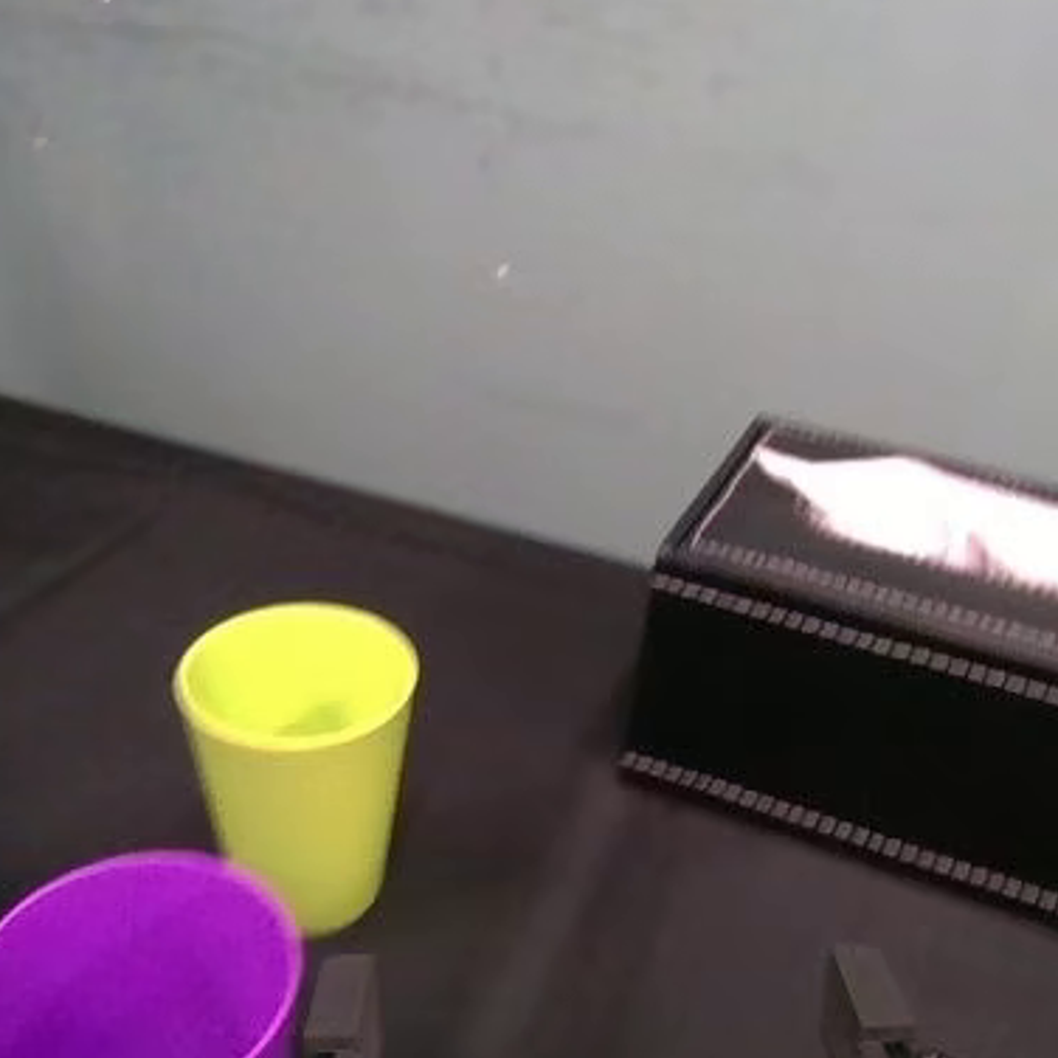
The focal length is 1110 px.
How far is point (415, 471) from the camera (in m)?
0.870
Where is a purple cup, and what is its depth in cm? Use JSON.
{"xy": [142, 974], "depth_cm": 25.1}
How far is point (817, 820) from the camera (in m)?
0.370
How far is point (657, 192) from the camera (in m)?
0.690
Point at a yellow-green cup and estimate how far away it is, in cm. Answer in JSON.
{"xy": [291, 693], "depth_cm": 33.5}
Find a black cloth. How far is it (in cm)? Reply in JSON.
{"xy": [597, 946], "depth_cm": 33.4}
